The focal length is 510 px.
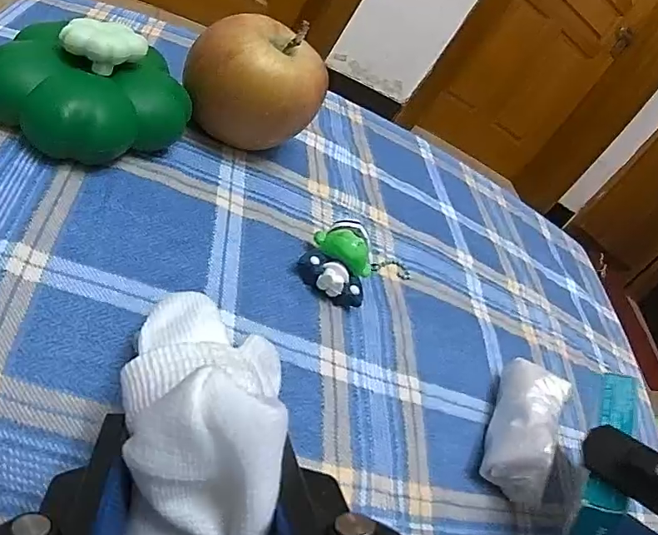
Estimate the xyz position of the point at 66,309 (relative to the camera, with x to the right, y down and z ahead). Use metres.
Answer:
(-0.079, 0.012, 0.140)

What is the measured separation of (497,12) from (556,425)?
2.030 m

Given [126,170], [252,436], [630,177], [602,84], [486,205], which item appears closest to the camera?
[252,436]

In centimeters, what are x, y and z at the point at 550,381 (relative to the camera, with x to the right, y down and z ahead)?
(10.8, 5.1, 22.5)

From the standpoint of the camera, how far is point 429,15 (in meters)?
1.607

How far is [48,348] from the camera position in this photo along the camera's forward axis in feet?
0.421

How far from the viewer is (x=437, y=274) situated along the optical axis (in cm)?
27.7

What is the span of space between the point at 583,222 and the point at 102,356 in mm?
2717

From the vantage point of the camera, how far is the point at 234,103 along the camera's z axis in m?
0.219

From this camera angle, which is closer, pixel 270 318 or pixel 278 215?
pixel 270 318

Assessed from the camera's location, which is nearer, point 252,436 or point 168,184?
point 252,436

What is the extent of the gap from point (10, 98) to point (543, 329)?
32.2 centimetres

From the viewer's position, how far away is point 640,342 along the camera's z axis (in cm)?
233.9

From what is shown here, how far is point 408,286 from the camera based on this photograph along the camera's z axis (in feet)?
0.832

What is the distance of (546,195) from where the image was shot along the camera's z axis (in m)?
2.314

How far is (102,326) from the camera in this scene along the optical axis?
0.144 metres

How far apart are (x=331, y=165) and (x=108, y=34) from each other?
0.474ft
